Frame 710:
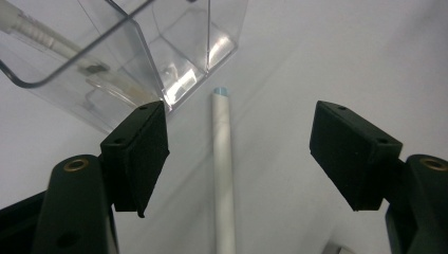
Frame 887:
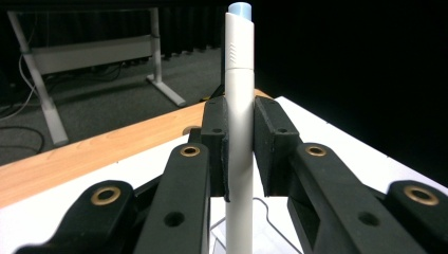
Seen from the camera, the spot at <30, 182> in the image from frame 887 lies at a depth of 32 cm.
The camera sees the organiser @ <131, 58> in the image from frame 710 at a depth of 10 cm.
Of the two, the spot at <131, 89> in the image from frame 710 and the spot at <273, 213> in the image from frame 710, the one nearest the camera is the spot at <131, 89> in the image from frame 710.
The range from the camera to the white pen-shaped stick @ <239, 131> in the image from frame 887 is 10 cm.
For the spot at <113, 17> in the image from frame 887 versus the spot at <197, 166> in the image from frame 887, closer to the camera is the spot at <197, 166> in the image from frame 887.
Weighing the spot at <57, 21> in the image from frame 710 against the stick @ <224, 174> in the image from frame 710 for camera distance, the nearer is the stick @ <224, 174> in the image from frame 710.
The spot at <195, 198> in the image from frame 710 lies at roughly 16 cm from the camera.
